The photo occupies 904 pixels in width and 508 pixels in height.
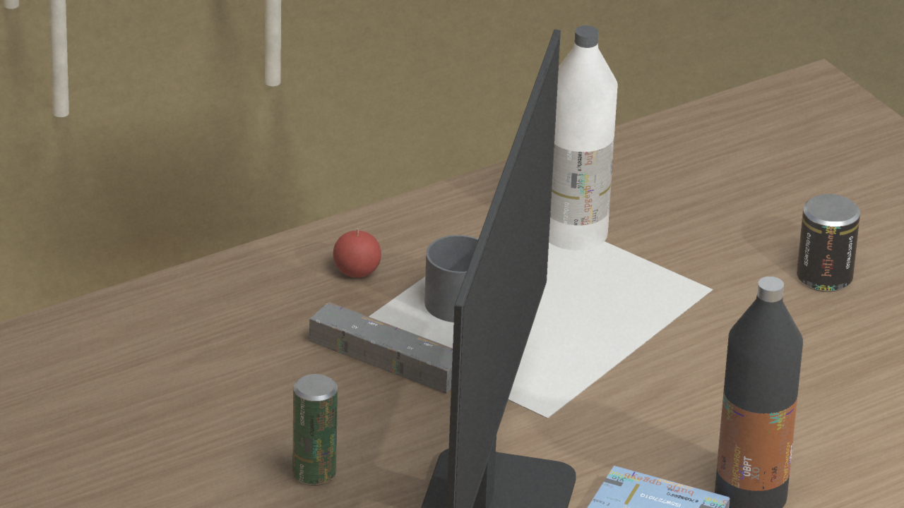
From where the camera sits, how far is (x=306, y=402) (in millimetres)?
4525

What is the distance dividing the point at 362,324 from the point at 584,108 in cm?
40.7

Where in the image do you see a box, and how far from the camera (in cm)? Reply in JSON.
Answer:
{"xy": [383, 346], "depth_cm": 477.8}

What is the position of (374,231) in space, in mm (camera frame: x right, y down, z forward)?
(-103, -30, 5057)

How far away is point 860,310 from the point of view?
494.0cm

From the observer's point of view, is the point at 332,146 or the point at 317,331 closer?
the point at 317,331

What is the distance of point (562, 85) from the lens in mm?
4911

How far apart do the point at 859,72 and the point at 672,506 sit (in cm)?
234.7

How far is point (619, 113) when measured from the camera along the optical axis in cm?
662.5

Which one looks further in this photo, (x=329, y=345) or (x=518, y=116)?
(x=518, y=116)

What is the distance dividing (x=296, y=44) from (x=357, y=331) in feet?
6.699

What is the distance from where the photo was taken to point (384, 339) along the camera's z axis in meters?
4.789

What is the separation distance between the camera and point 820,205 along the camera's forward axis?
4.943 m

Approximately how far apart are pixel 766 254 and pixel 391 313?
1.706 feet

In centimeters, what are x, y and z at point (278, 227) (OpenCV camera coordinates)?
(-28.7, -4.4, 629.7)

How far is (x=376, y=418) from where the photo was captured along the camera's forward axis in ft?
15.465

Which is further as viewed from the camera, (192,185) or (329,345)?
(192,185)

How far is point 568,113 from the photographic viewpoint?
16.134 ft
